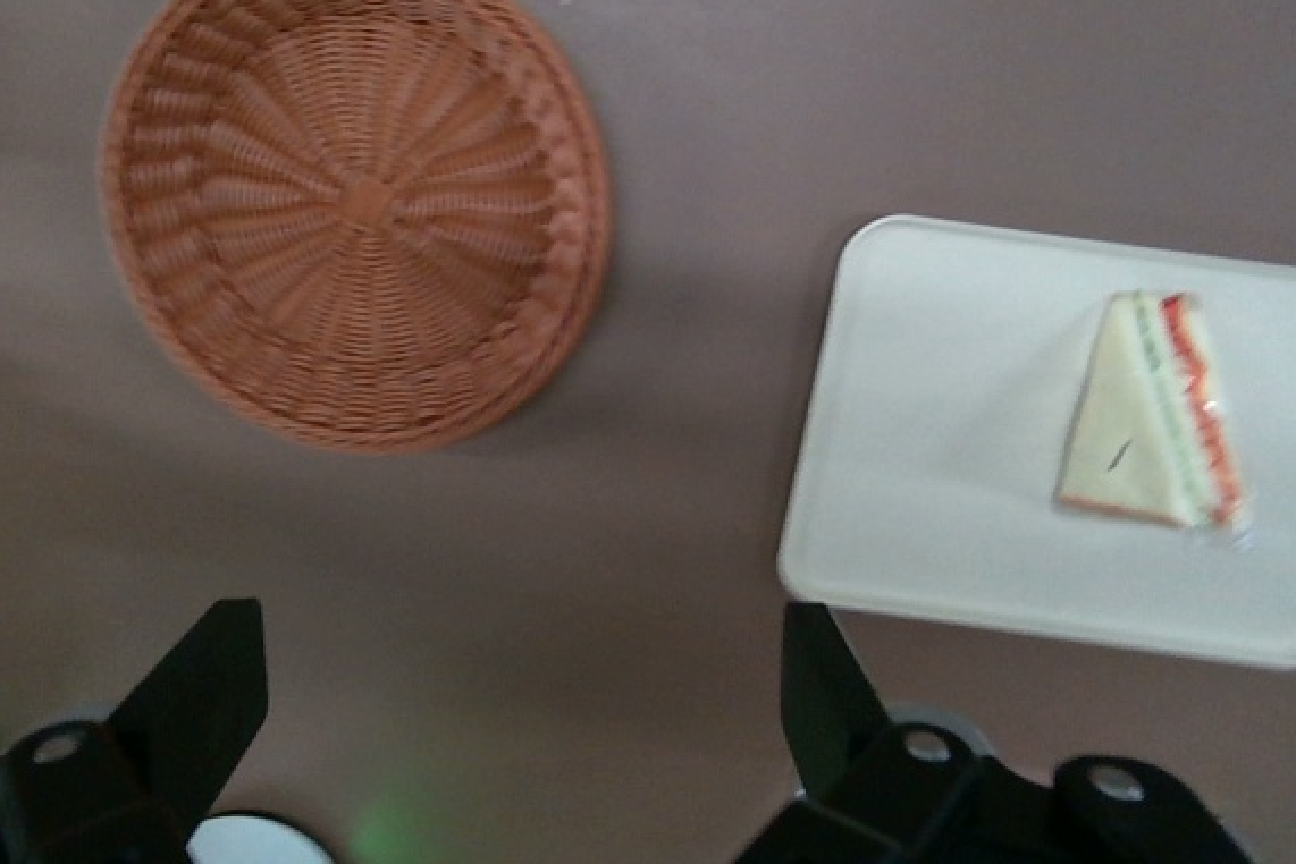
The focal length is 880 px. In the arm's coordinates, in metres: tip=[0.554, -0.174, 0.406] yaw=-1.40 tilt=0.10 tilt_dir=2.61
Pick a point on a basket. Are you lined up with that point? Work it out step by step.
Basket: at (355, 189)
Where the gripper would land: (612, 263)
Error right in the image ≈ -0.157 m
Error up in the image ≈ 0.048 m
Image right, in the arm's axes = (cos(yaw), sin(yaw)) = (cos(-1.40), sin(-1.40)) = (0.170, -0.985)
Image up, in the arm's axes = (-sin(yaw), cos(yaw)) = (0.985, 0.170)
Move = error right × image right + error up × image up = -0.157 × (0.170, -0.985) + 0.048 × (0.985, 0.170) = (0.021, 0.163) m
New position = tip + move = (0.554, -0.174) + (0.021, 0.163) = (0.575, -0.011) m
Length of the move = √(0.021² + 0.163²) = 0.164 m
Lined up (within 0.02 m)? 0.164 ≥ 0.02, so no
